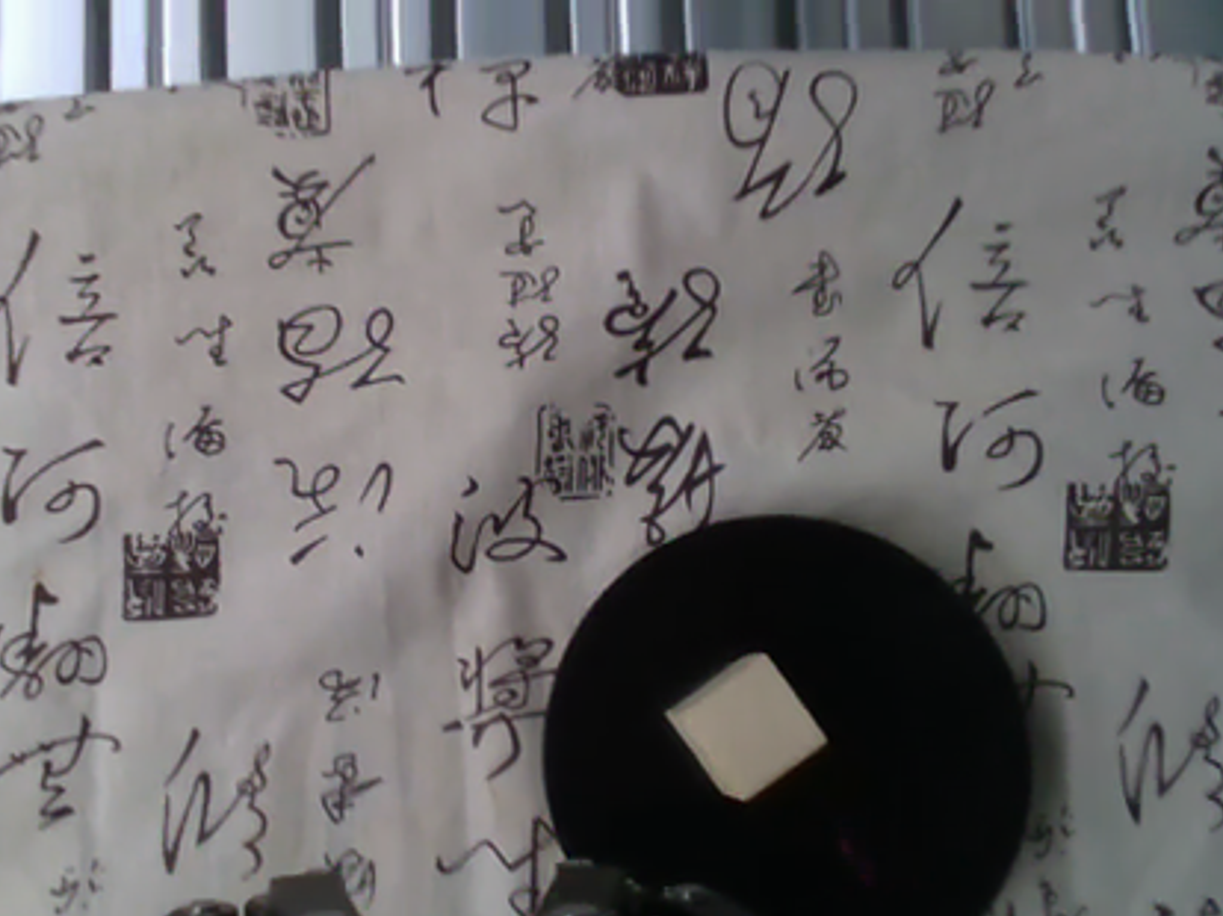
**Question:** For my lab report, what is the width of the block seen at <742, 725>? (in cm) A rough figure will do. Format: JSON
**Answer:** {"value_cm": 3}

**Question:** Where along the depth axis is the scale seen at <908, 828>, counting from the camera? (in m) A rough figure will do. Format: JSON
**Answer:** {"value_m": 0.41}

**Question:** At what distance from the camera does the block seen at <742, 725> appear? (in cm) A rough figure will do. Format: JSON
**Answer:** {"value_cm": 38}

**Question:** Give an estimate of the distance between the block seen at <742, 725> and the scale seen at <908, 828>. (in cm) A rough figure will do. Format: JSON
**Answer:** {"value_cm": 7}

